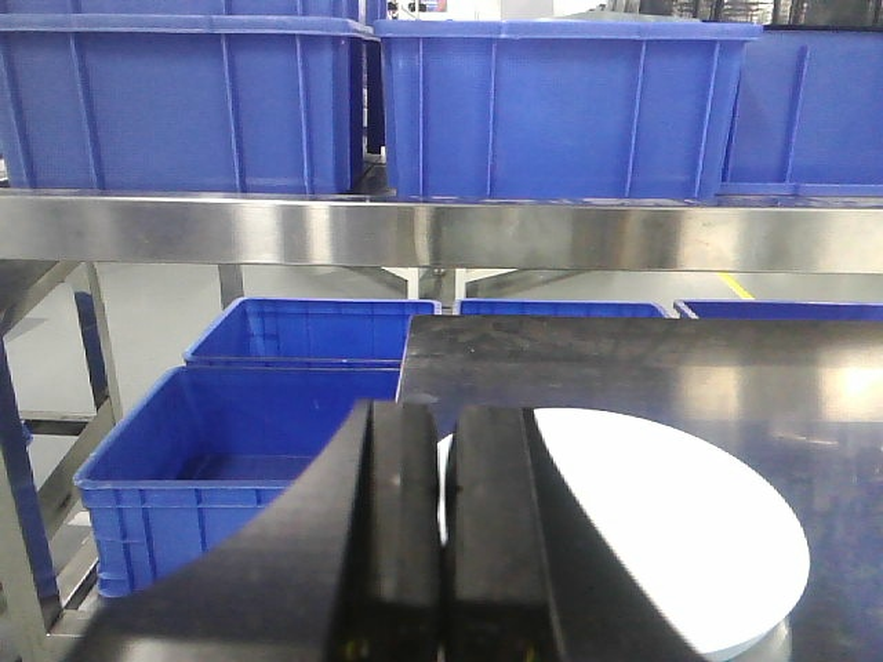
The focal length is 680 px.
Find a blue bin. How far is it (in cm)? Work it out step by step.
Location: (507, 109)
Edges: (387, 109), (731, 109)
Apparent size = 731 - 387 = 344 px
Actual size ≈ 32.5 cm
Distance = focal length × actual size / apparent size = 680 × 32.5 / 344 = 64.2 cm
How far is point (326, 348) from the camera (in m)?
1.479
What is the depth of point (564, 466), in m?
0.403
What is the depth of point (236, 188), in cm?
66.0
